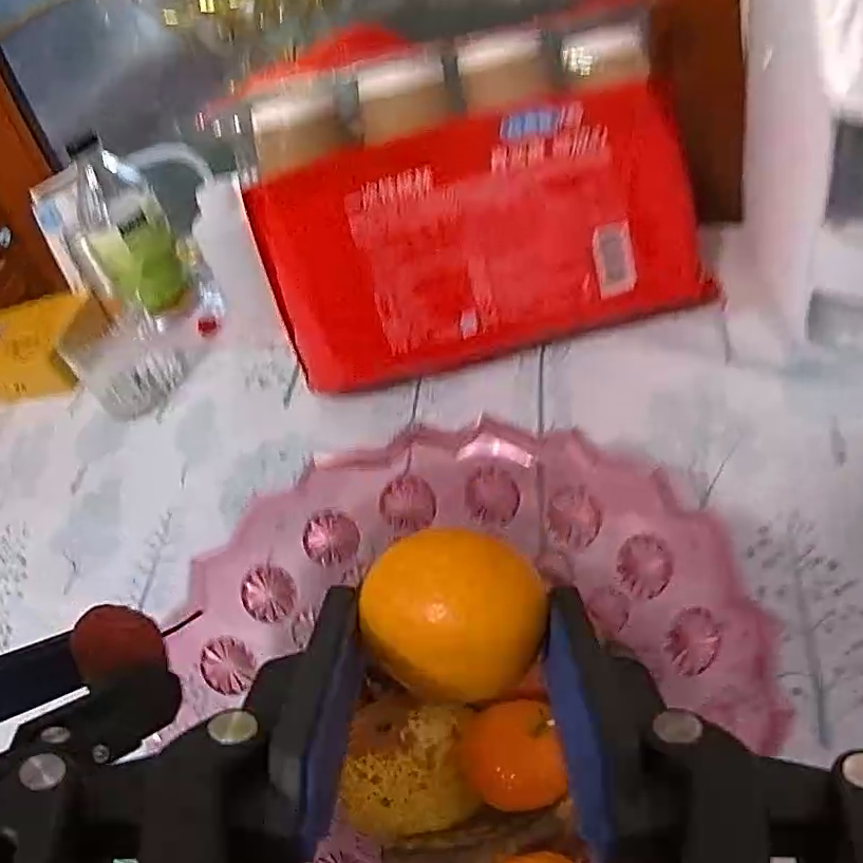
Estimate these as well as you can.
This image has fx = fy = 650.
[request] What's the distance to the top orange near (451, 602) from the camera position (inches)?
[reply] 4.2 in
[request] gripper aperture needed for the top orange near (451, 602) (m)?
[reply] 0.033 m
